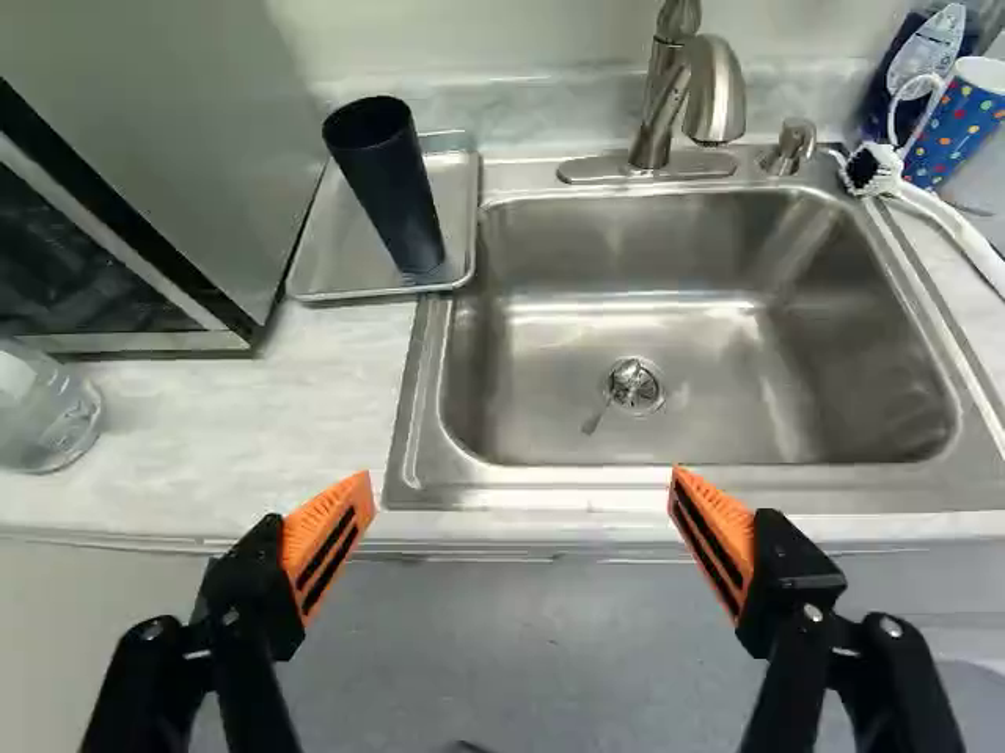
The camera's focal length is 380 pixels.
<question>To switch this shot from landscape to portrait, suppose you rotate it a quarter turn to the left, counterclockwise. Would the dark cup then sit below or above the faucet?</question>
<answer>Below</answer>
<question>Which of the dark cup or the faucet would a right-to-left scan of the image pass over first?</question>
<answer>The faucet</answer>
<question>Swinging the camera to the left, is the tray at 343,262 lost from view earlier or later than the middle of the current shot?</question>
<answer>Later</answer>
